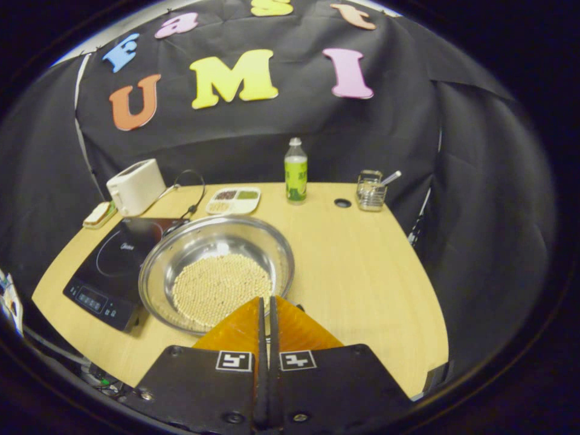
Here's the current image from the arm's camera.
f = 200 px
**Question:** Straight-line distance, the small plate at <98, 214> to the black induction cooktop at <116, 266> in metres?
**Answer:** approx. 0.456 meters

**Question:** In this picture, how far from the camera is the divided dish at <233, 201> in metres?
**Answer:** approx. 0.593 meters

**Question:** How far is the spoon at <393, 177> from me, looking through this camera in metres?
**Answer:** approx. 0.472 meters

**Question:** Of the two, point <351, 269> and the green-labelled bottle at <295, 170>, which is closest to the camera?
**Answer:** point <351, 269>

**Question:** Determine whether the wooden table at <372, 284> or the small plate at <98, 214> is closer to the camera.
**Answer:** the wooden table

